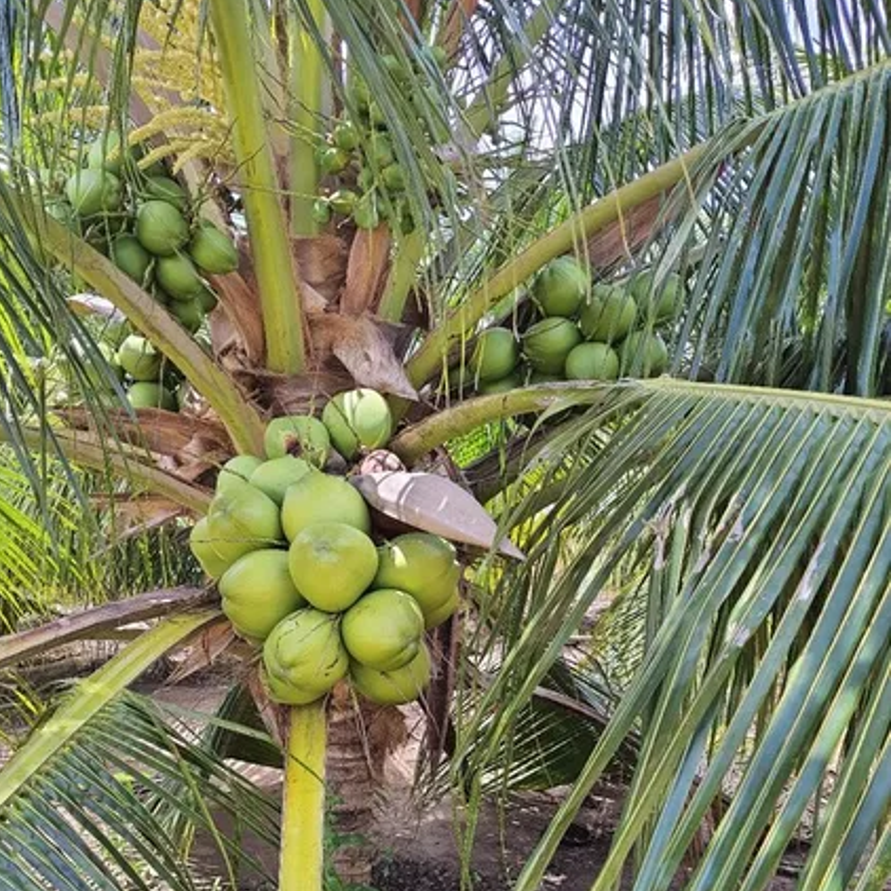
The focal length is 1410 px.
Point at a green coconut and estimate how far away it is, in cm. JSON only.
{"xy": [235, 528], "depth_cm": 295.3}
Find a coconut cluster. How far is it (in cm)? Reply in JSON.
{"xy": [324, 564], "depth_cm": 280.1}
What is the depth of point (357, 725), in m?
3.744
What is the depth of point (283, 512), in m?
2.953
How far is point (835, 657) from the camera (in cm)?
204.4
